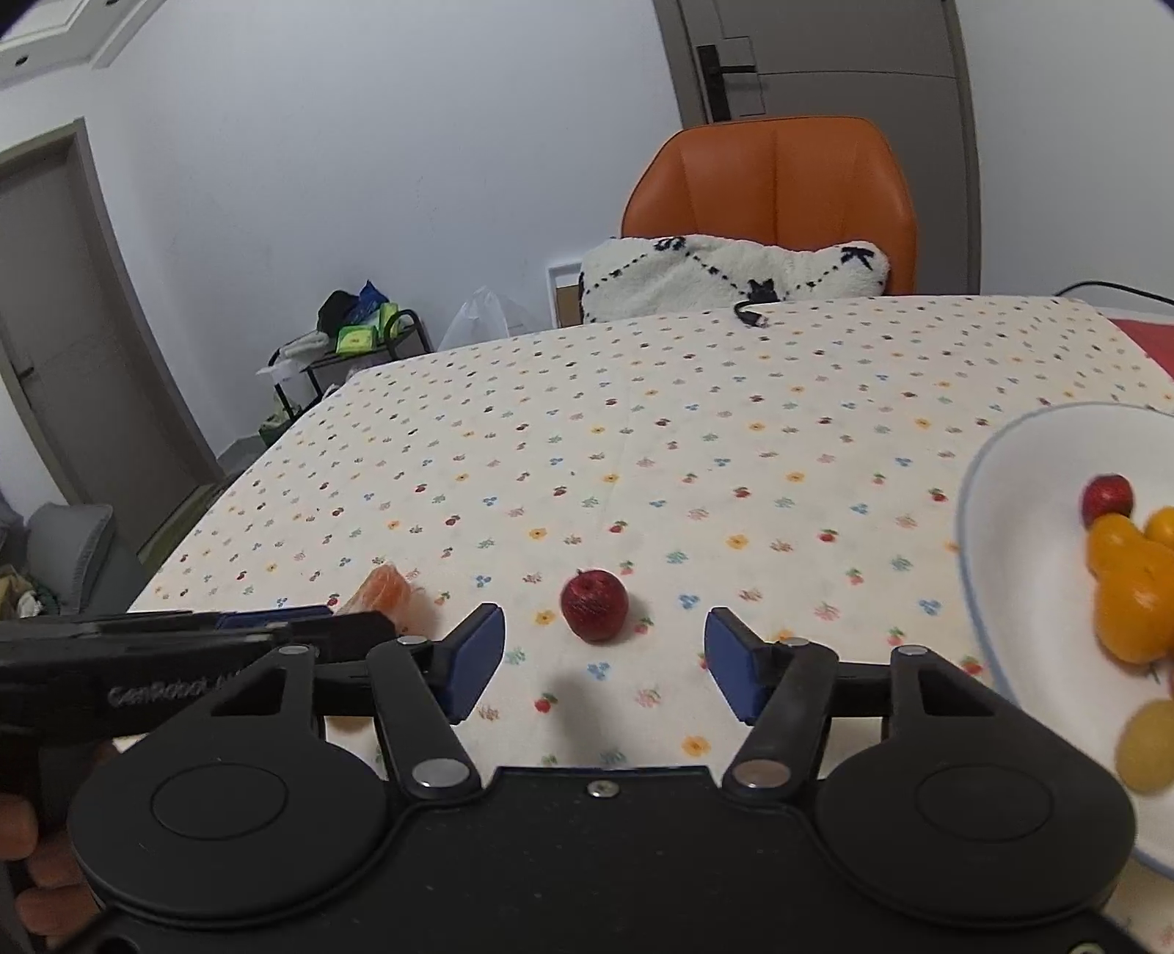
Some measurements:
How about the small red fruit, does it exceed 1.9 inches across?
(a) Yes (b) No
b
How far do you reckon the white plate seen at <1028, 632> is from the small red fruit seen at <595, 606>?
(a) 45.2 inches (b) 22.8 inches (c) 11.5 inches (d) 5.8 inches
d
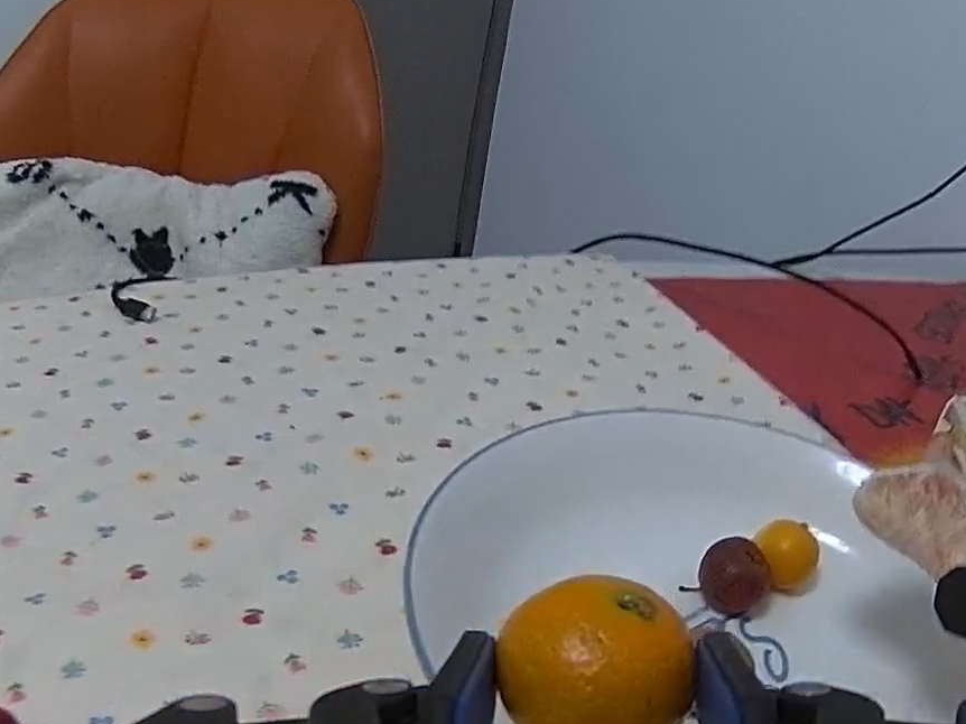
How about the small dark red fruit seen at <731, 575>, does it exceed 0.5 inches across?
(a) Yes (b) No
a
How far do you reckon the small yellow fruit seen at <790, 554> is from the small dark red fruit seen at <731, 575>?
1.1 inches
